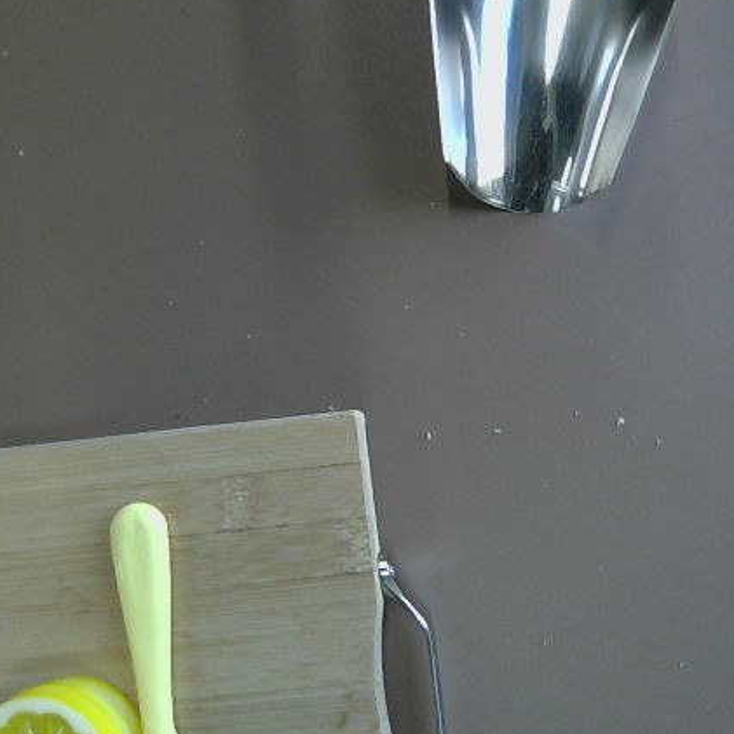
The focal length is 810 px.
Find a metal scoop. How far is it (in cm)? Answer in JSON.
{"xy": [553, 70], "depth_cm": 32.0}
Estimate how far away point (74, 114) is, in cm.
34.2
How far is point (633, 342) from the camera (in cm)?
34.0
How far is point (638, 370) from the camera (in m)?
0.340
